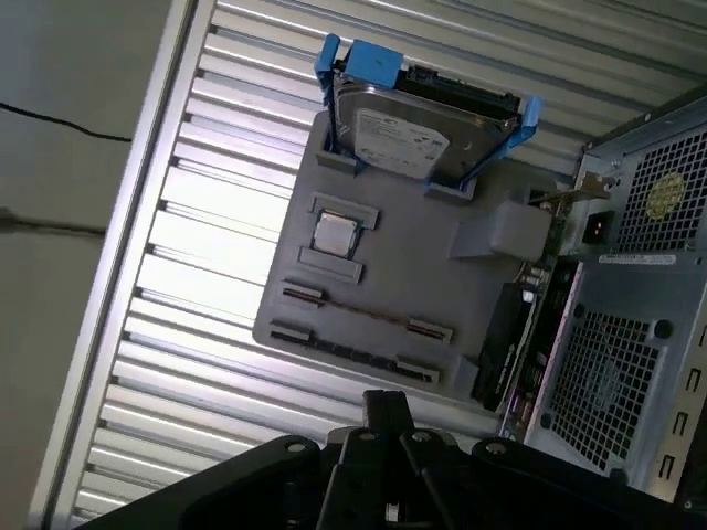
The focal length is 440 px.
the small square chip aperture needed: 1.4 inches.
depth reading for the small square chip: 14.2 inches.
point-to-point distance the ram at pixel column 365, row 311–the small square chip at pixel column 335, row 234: 2.7 inches.
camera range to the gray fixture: 14.6 inches.
